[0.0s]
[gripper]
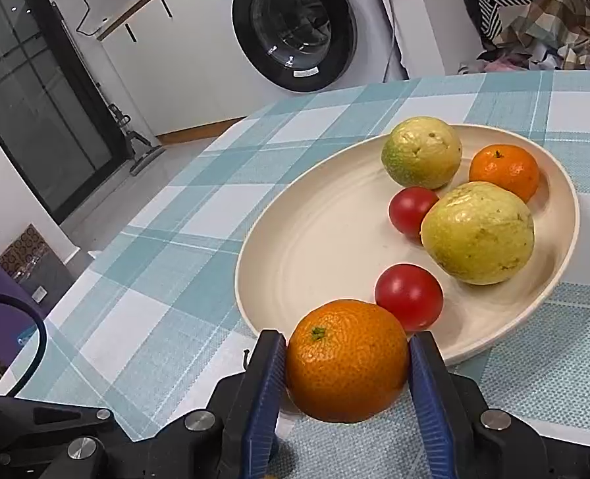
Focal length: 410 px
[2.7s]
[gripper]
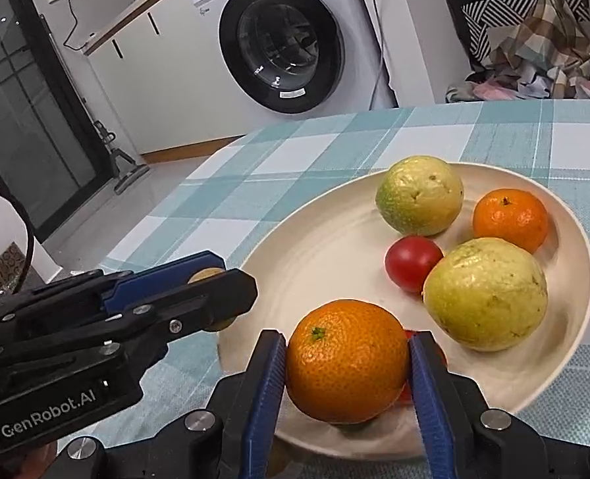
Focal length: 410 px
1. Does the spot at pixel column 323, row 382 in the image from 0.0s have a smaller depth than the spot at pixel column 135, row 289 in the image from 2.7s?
yep
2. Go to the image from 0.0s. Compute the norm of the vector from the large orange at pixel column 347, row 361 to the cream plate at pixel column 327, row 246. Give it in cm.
15.4 centimetres
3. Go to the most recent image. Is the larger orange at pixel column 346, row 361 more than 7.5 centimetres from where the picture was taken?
yep
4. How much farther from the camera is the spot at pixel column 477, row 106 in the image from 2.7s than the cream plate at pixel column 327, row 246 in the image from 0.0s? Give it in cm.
10.0 centimetres
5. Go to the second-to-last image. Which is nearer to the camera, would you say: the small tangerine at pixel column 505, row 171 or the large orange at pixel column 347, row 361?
the large orange
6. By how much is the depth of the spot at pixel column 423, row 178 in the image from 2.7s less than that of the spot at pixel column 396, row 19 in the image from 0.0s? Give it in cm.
84.7 centimetres
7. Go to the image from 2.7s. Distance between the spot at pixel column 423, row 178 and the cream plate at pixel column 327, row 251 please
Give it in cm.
8.4 centimetres
